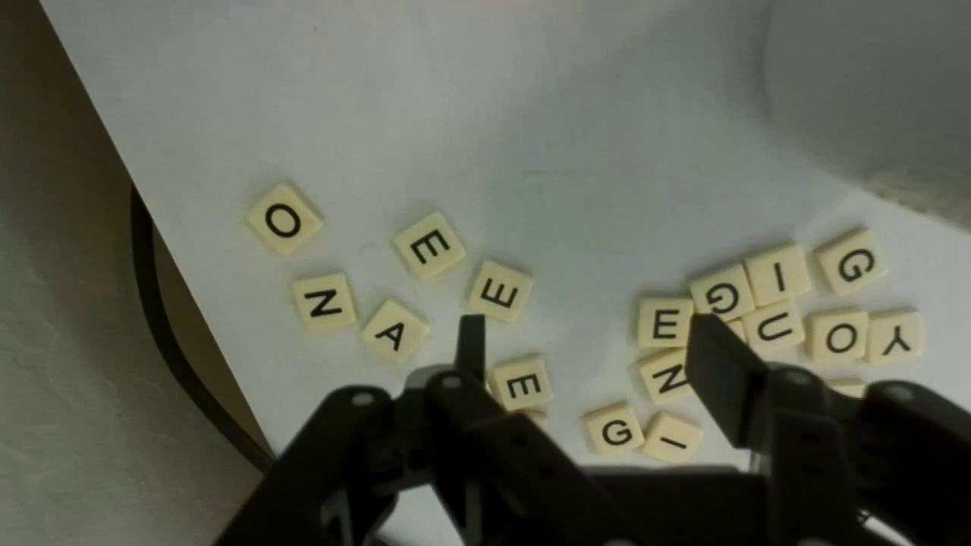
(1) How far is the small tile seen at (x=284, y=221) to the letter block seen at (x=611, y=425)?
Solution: About 140 millimeters
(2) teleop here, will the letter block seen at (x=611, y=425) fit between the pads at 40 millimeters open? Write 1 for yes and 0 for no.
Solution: 1
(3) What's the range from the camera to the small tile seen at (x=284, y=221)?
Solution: About 186 millimeters
